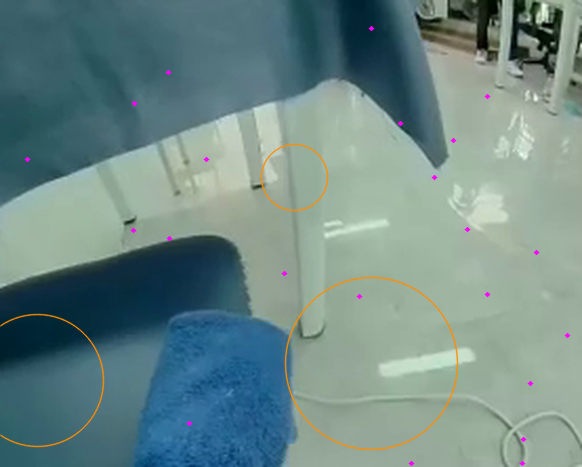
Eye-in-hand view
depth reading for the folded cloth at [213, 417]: 9cm
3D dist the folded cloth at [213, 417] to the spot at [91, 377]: 13cm
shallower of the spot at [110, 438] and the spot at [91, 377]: The spot at [110, 438]
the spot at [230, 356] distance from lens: 11cm
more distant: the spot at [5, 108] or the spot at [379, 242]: The spot at [379, 242]
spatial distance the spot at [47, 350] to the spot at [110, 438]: 10cm
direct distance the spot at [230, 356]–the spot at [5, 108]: 39cm
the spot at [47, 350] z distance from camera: 18cm
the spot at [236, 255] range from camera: 25cm
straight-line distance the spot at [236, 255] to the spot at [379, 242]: 74cm
